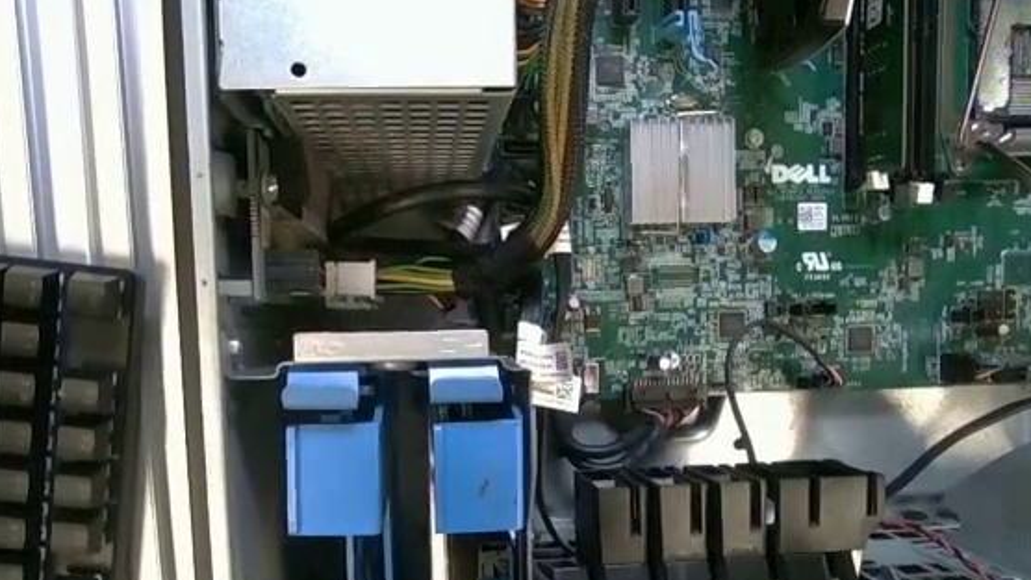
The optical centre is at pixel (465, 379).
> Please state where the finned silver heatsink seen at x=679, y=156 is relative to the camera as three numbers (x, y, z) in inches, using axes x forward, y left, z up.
(11.7, -3.4, 3.6)
